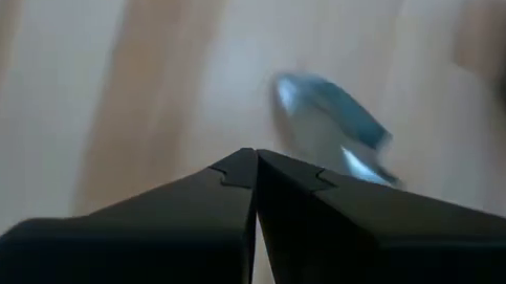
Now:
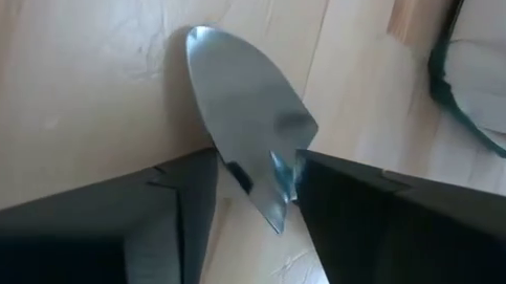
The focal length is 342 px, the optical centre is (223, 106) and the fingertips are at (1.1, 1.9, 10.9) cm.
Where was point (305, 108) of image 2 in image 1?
[377, 123]
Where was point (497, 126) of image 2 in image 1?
out of view
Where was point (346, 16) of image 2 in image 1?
[409, 52]
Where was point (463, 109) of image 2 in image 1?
out of view
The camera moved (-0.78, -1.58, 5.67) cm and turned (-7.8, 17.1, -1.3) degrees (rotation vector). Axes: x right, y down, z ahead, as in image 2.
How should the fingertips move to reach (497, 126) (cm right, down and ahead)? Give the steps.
Same point in image 1: out of view, so can't triangulate
Depth by eye ~ 17.0 cm
Right of the camera ~ 13.8 cm
Down from the camera ~ 1.0 cm
From the fingertips = (right, down, depth) - fingertips = (13.8, 1.0, 17.0) - (1.1, 1.9, 10.9) = (12.7, -0.9, 6.1) cm
Between the fingers? no
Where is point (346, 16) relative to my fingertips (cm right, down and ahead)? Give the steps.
Same point in image 1: (409, 52)
Lens distortion: small
Corrected for the turn = (409, 52) rotated by (7.8, -17.1, 1.3) degrees = (297, 14)
Parallax in x = 297 - 346 = -49 px
Pixels from centre = 297 - 223 = 74 px
Depth = (focal length * move right - pixels from centre * move ahead) / parallax = (342 * (-0.78) - 74 * 5.67) / (-49) = (-266.76 - 419.58) / (-49) = -686.34 / (-49) = 14.0 cm
Right of the camera = (x - centre x) * depth / focal length = (346 - 223) * 14.0 / 342 = 5.0 cm
Down from the camera = (y - centre y) * depth / focal length = (16 - 106) * 14.0 / 342 = -3.7 cm
From the fingertips = (right, down, depth) - fingertips = (5.0, -3.7, 14.0) - (1.1, 1.9, 10.9) = (3.9, -5.6, 3.1) cm
Between the fingers? no
